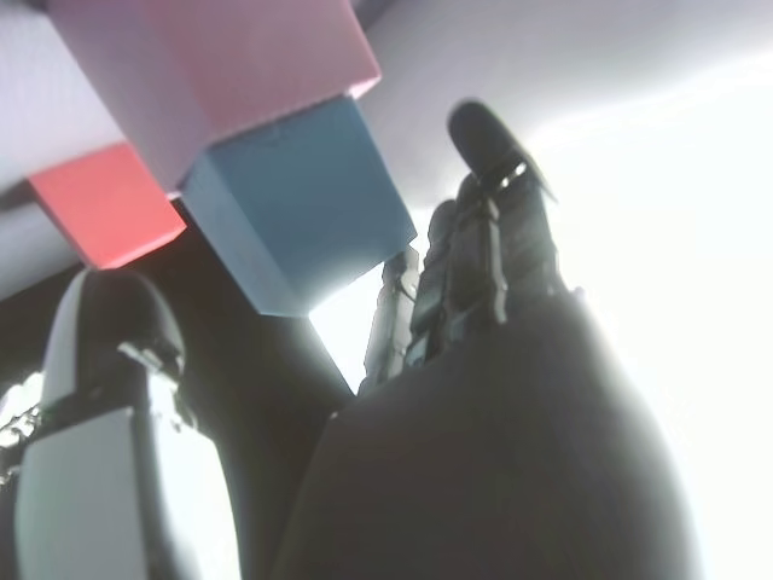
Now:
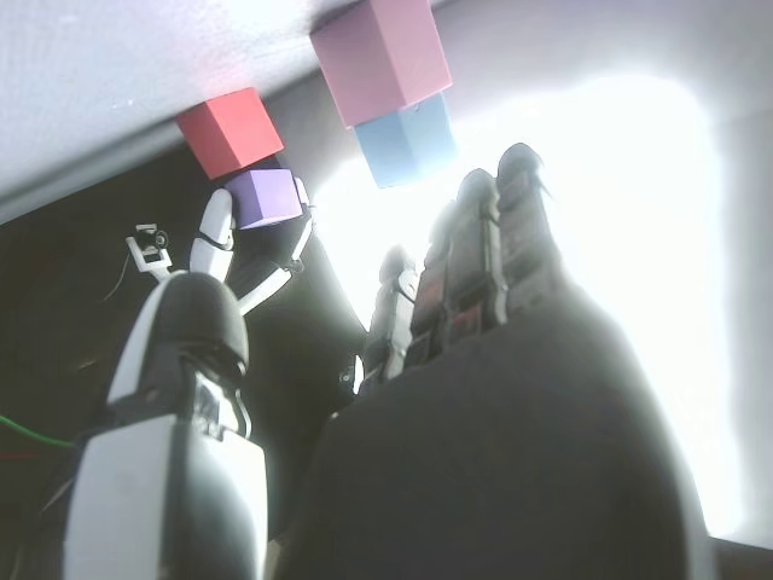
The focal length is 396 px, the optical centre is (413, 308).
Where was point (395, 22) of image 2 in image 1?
out of view
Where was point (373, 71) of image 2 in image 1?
[144, 63]
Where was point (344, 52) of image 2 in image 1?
[98, 36]
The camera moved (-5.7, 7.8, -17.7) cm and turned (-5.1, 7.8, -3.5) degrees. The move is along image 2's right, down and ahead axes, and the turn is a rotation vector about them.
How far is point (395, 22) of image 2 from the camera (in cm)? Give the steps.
In image 1: out of view, so can't triangulate
Estimated depth ≈ 26.2 cm
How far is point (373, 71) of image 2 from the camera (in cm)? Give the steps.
In image 1: (144, 63)
Lens distortion: small
Without the rotation = (144, 63) rotated by (5.1, -7.8, 3.5) degrees = (54, -43)
Parallax in x = 54 - 373 = -319 px
Pixels from centre = 54 - 413 = -359 px
Depth = (focal length × move right - pixels from centre × move ahead) / parallax = (396 × (-5.7) - (-359) × (-17.7)) / (-319) = (-2257.2 - 6354.3) / (-319) = -8611.5 / (-319) = 27.0 cm
